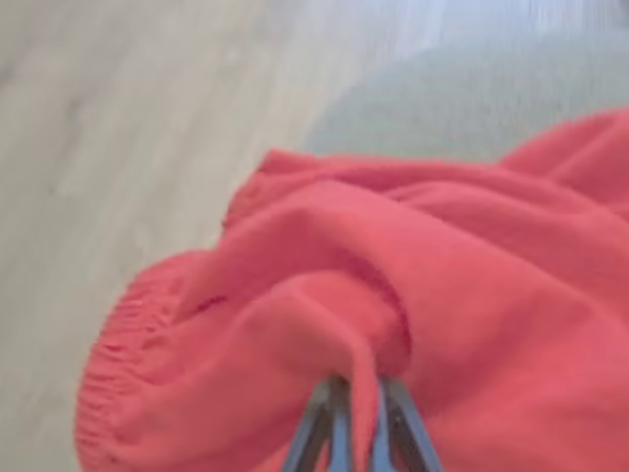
| point (x=11, y=288) to point (x=577, y=199) depth separation | 694 mm |
| measured depth of point (x=3, y=401) | 716 mm |
| point (x=133, y=240) depth | 834 mm |
| point (x=484, y=248) or point (x=32, y=294) in front | point (x=484, y=248) |
| camera range to point (x=452, y=306) | 104 mm |
| 3D dist point (x=484, y=248) to point (x=452, y=306) | 14 mm |
